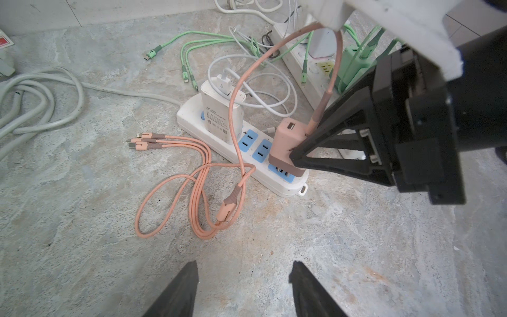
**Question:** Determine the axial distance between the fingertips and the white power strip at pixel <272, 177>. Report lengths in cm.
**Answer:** 12.6cm

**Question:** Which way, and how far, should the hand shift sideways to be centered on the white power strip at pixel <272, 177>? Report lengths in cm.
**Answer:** 3.5cm right

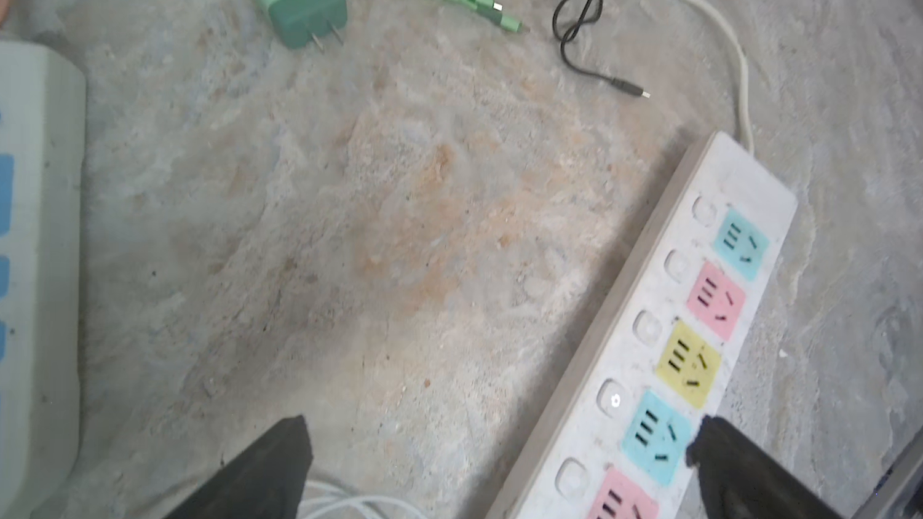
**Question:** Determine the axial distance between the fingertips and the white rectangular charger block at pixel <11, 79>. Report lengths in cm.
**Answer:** 13.0cm

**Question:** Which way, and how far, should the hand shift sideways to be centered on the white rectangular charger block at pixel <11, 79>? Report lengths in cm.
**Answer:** 21.8cm left

